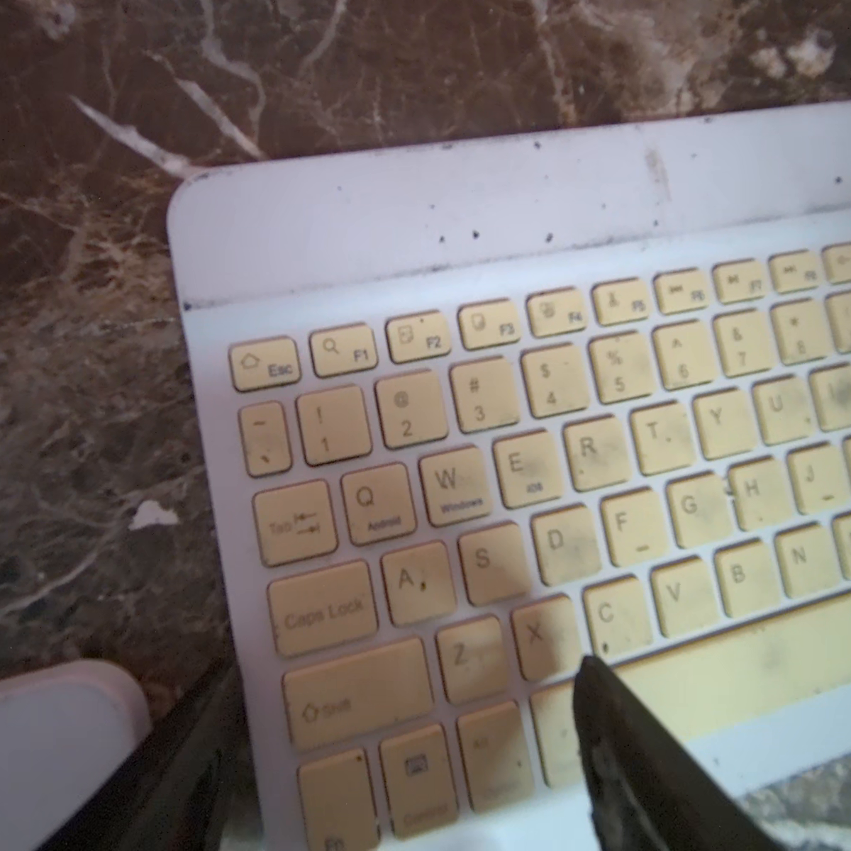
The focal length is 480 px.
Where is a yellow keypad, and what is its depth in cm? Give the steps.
Location: (555, 308)
Edge pixels: (529, 317), (585, 307)
Size in pixels = √((585 - 529)² + (317 - 307)²) = 57 px
Real size ≈ 1.4 cm
Depth = focal length × real size / size in pixels = 480 × 1.4 / 57 = 11.8 cm
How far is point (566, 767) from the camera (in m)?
0.100
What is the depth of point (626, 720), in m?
0.076
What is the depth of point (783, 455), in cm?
11.5
